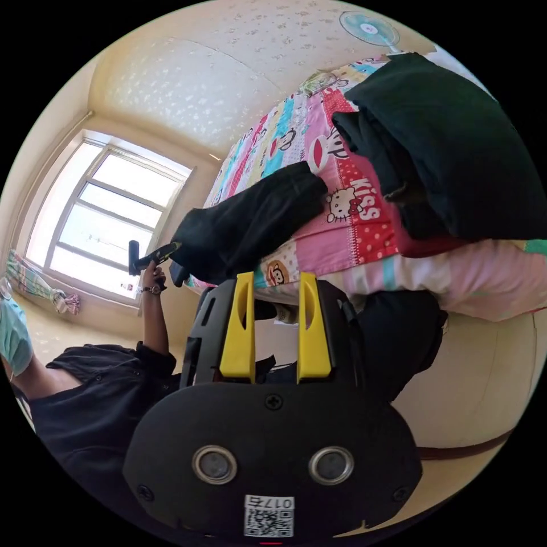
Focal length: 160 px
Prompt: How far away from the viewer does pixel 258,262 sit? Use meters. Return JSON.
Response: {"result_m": 0.403}

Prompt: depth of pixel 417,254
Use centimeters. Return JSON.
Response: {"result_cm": 14.2}

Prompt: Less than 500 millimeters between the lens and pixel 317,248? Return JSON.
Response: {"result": true}

